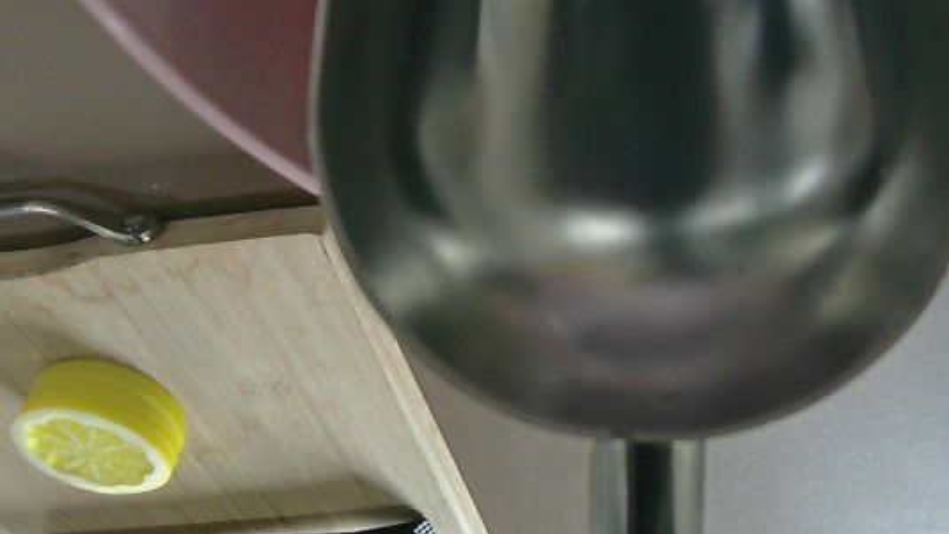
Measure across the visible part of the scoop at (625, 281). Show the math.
Real size: about 8.1 cm
Edge pixels: (360, 281), (937, 281)
Size in the image = 937 - 360 = 577 px
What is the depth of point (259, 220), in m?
0.270
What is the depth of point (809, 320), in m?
0.104
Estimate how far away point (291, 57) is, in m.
0.148
